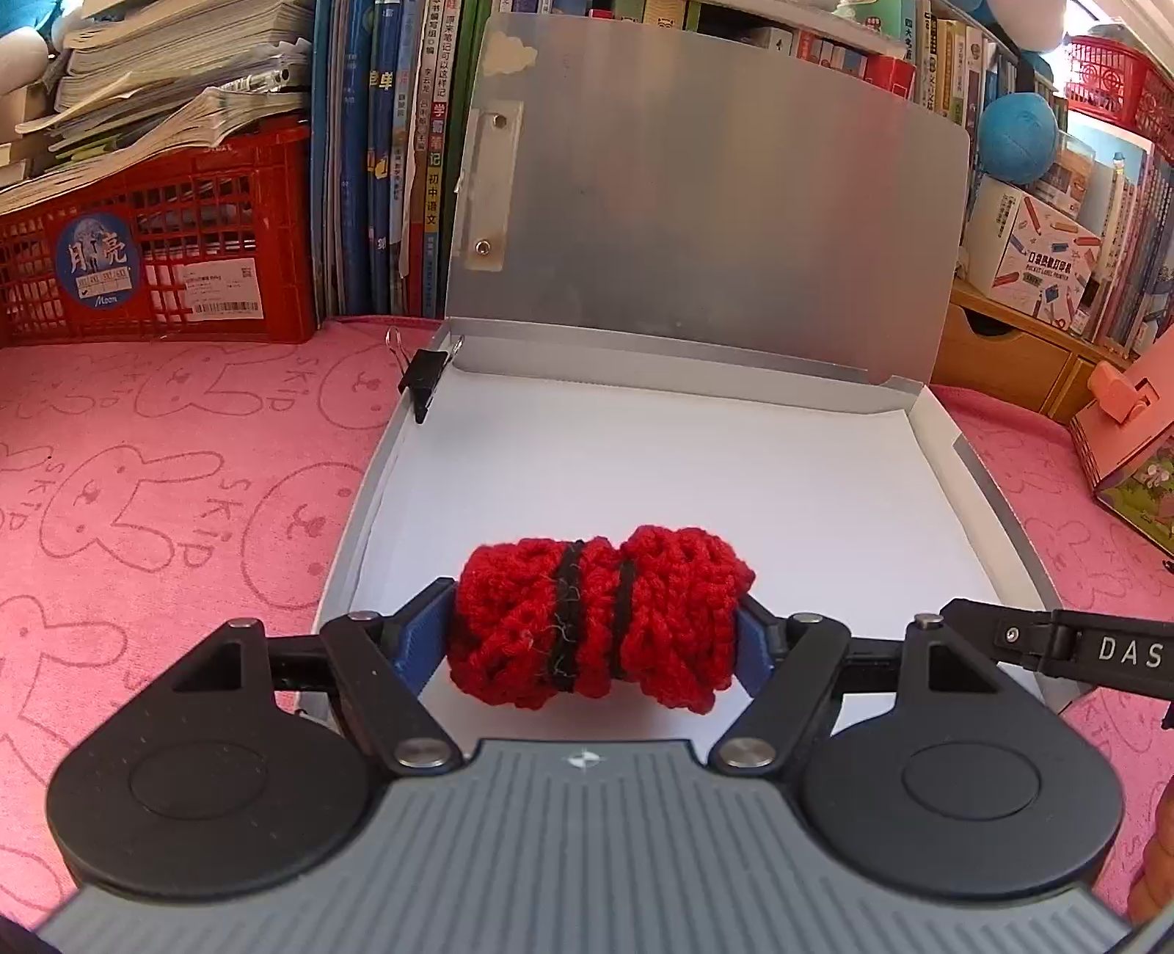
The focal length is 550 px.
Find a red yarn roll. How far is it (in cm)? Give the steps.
Pixel: (690, 581)
Opposite edges: (456, 613), (734, 621)
Apparent size = √((734 − 456)² + (621 − 613)²) = 278 px
Actual size ≈ 6.6 cm
Depth = focal length × actual size / apparent size = 550 × 6.6 / 278 = 13.1 cm
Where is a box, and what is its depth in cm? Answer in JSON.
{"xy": [1033, 260], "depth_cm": 31.0}
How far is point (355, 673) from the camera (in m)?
0.077
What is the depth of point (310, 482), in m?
0.225
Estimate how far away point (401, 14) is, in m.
0.213
